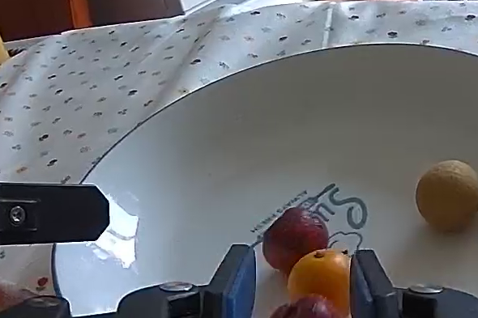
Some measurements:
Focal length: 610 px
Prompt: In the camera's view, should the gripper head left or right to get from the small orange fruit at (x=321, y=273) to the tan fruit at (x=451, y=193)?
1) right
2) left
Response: 1

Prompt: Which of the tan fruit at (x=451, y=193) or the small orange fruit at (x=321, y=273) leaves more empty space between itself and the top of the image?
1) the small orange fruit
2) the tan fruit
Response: 1

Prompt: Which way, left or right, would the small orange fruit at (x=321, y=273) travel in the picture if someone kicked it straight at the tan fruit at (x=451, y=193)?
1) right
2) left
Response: 1

